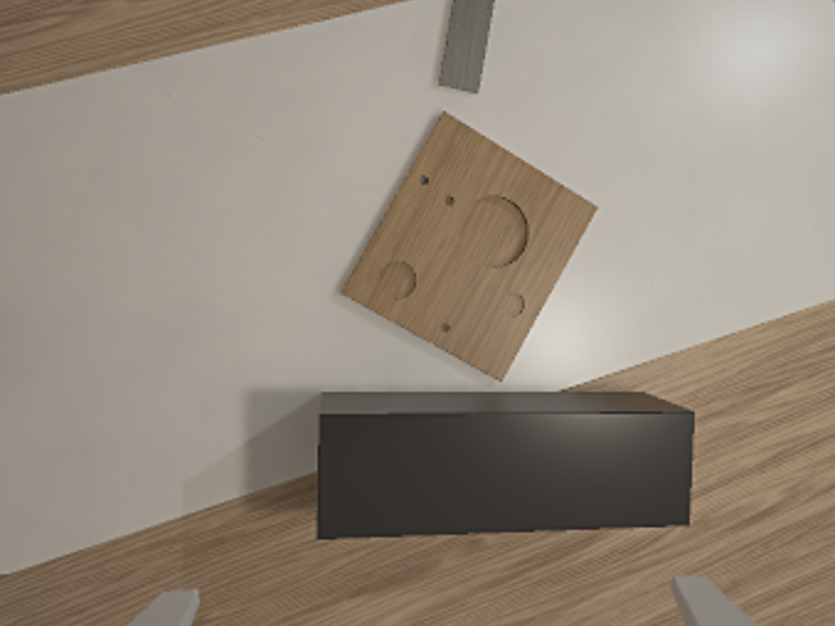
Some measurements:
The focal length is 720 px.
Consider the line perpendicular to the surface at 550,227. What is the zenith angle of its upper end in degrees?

0 deg.

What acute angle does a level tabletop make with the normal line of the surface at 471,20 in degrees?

90 deg.

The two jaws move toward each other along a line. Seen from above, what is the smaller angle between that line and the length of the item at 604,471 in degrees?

2 deg.

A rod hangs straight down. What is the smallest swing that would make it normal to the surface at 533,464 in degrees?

0 deg.

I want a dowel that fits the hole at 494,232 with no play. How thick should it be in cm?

5 centimeters.

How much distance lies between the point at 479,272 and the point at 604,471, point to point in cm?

15 centimeters.

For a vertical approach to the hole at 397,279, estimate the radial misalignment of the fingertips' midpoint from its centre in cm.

7 centimeters.

